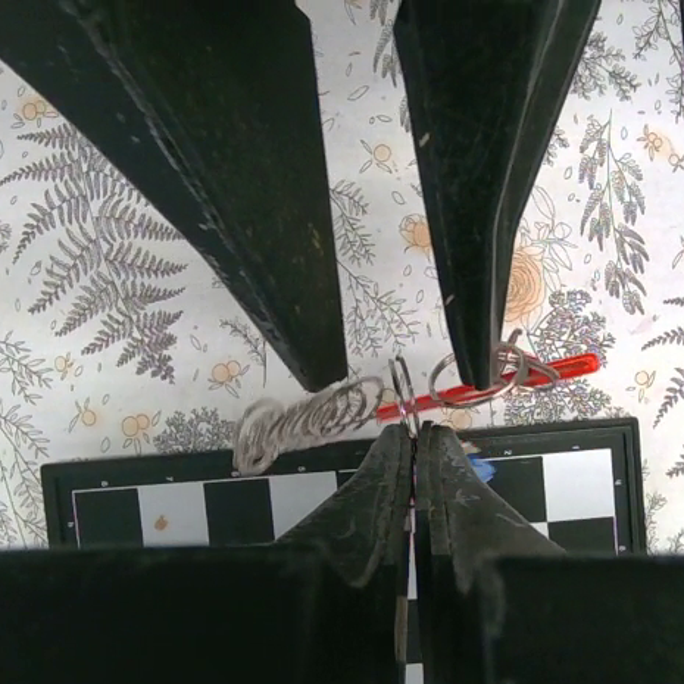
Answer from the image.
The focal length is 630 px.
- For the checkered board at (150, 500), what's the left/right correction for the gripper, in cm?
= 14.8 to the left
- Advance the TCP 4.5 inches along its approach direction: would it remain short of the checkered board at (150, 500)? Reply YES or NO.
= NO
